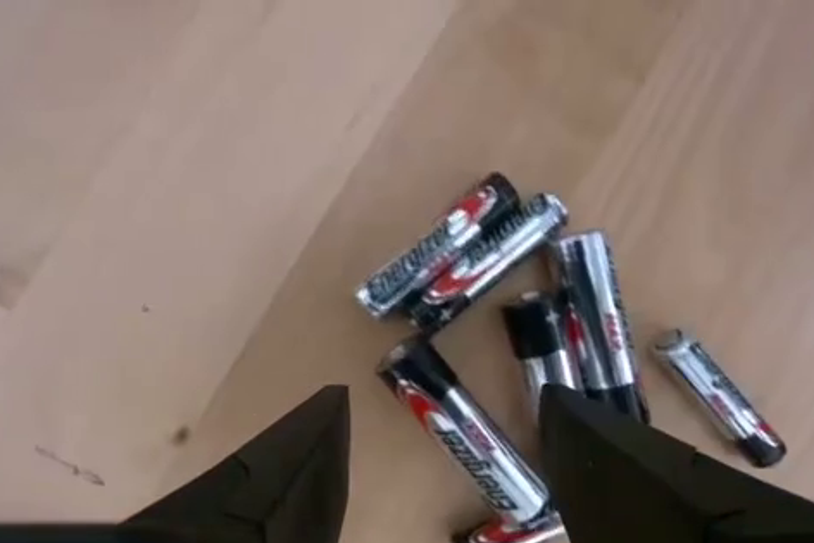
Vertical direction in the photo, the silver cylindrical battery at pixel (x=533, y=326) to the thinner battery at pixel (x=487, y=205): up.
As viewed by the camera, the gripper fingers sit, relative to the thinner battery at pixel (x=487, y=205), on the left.
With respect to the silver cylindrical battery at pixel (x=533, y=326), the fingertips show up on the left side of the frame.
